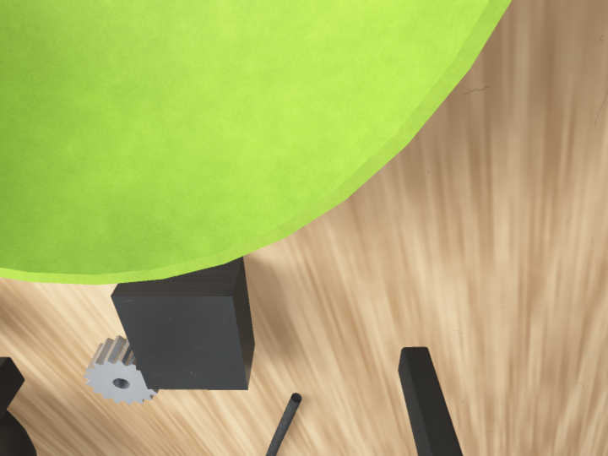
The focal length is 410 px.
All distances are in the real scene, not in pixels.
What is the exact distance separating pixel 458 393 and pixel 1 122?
0.718 ft

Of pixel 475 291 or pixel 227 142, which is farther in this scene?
pixel 475 291

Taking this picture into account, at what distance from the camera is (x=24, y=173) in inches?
4.06

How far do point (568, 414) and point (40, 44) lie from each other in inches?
10.99

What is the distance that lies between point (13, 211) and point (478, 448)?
0.849ft

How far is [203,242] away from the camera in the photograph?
89mm

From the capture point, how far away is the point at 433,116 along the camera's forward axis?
0.13 metres

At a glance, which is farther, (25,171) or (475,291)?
(475,291)

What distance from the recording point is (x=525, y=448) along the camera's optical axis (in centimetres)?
23.7

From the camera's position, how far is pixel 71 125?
0.357ft

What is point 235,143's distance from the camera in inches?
3.94

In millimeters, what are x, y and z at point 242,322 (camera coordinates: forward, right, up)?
(159, -24, -37)

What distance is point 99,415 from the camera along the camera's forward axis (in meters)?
0.23

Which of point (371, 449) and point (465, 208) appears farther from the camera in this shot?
point (371, 449)

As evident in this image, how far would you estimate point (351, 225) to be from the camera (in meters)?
0.15

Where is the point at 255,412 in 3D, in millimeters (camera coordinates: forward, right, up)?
(223, -27, -101)

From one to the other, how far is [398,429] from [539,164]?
0.17 m
